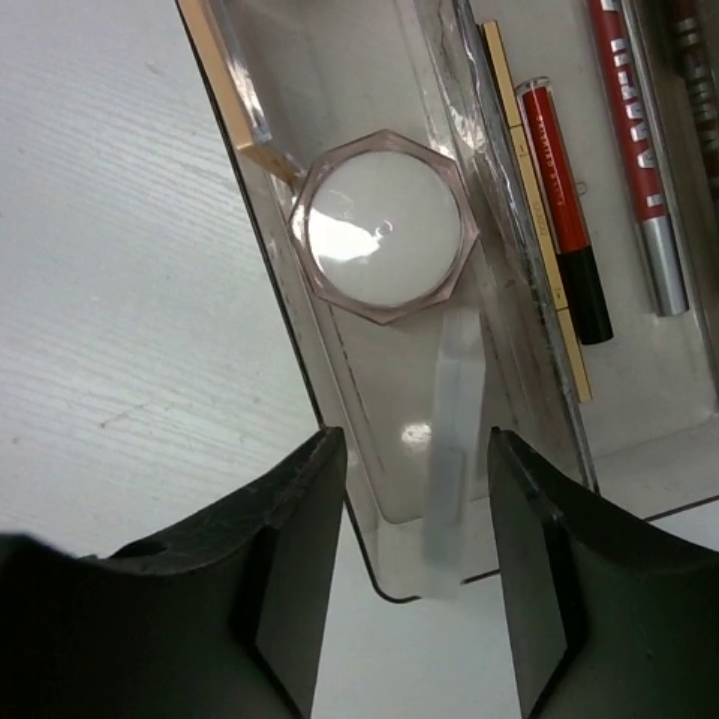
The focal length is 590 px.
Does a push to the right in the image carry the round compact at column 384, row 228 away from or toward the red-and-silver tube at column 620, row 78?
toward

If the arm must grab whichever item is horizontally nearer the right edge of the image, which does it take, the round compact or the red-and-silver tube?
the red-and-silver tube

